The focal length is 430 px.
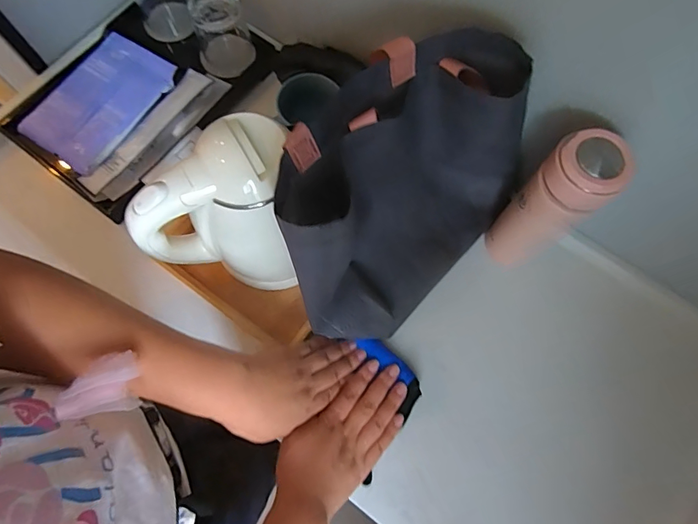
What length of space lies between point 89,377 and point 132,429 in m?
0.088

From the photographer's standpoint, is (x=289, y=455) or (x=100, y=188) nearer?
(x=289, y=455)

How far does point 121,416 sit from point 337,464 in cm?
21.0

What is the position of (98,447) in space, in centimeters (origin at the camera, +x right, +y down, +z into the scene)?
(-17.7, 13.1, 30.4)

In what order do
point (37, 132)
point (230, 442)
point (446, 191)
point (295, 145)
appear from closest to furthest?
point (295, 145), point (446, 191), point (37, 132), point (230, 442)

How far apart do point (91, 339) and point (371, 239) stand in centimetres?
28.7

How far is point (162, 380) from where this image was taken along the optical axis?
12.95 inches

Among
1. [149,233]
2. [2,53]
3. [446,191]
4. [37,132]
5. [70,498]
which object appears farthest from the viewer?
[2,53]

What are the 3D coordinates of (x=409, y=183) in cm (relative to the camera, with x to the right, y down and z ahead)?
(7.0, -9.1, 49.3)

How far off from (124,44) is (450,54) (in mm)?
504

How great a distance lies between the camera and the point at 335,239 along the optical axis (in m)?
0.327

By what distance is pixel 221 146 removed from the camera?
386 millimetres

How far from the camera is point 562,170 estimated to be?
14.94 inches

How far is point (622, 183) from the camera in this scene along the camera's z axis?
14.25 inches

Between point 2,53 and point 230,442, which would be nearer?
point 230,442

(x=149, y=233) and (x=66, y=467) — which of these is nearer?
(x=66, y=467)

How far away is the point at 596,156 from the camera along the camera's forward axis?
1.242 ft

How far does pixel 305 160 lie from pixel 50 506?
27.8cm

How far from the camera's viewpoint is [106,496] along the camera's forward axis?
29.0cm

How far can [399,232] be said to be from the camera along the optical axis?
1.667ft

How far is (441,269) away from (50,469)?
420 mm

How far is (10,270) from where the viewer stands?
0.992ft

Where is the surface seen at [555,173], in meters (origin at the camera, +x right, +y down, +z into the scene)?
(0.187, -0.080, 0.386)
